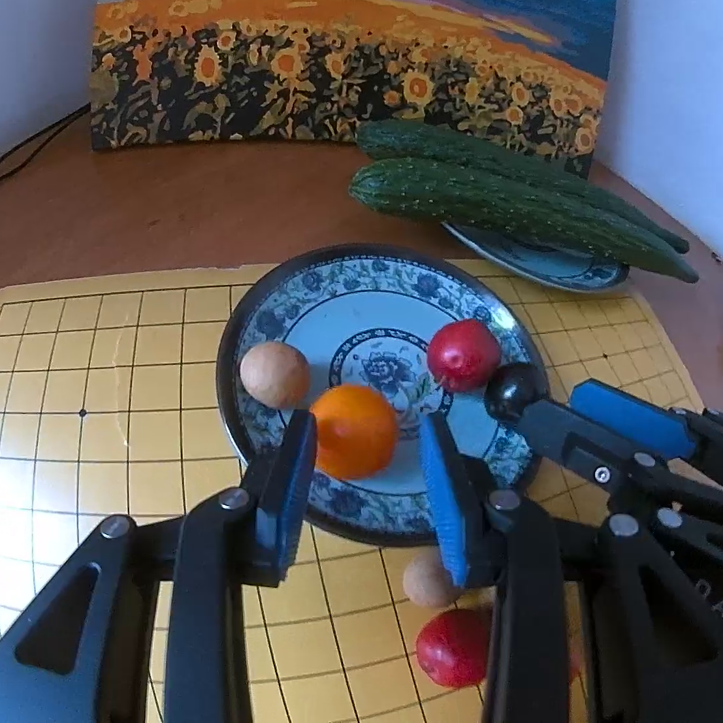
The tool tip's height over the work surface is 1.5 in.
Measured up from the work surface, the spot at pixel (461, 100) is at 2.0 in.
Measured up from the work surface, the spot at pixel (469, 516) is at 3.2 in.
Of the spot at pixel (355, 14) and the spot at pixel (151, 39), the spot at pixel (151, 39) is lower.
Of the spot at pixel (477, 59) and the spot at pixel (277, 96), the spot at pixel (277, 96) is lower.
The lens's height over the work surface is 6.3 in.
